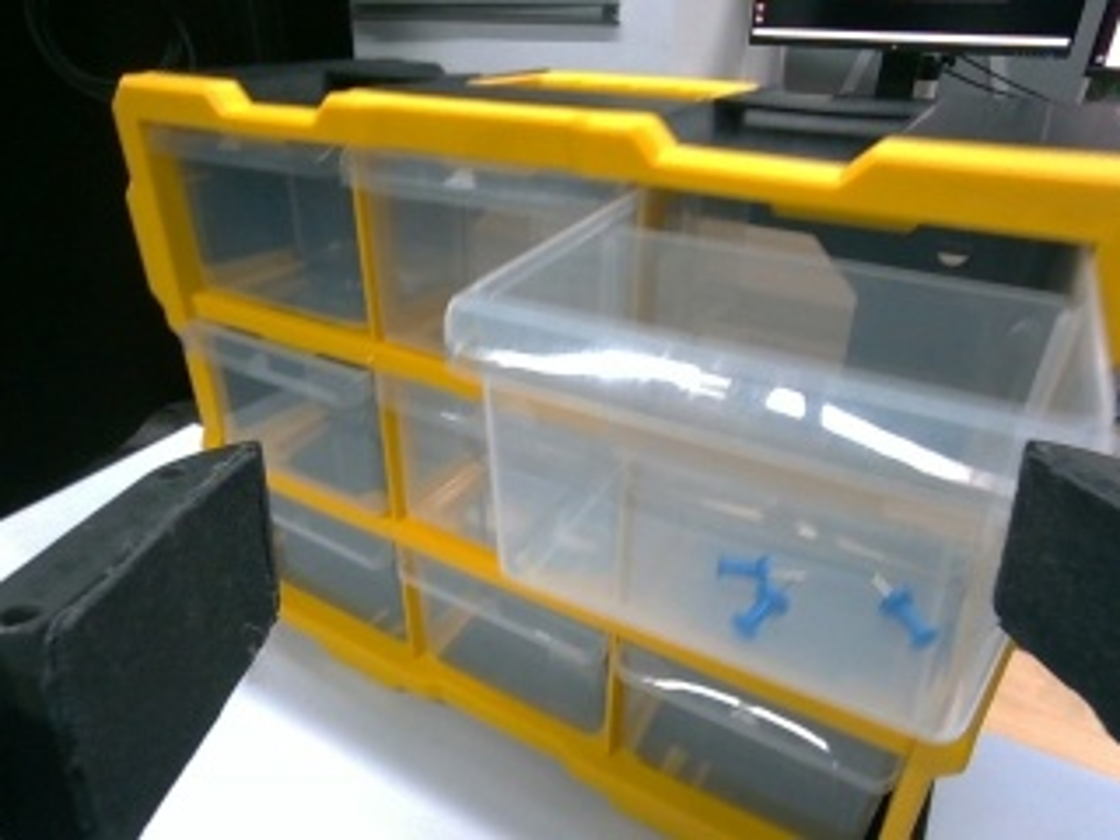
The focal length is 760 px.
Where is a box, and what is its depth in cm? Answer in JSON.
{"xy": [722, 442], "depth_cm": 13.2}
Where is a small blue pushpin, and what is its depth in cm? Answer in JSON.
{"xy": [897, 607], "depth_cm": 15.2}
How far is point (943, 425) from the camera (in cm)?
11.2
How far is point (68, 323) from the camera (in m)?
1.403
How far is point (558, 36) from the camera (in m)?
1.354
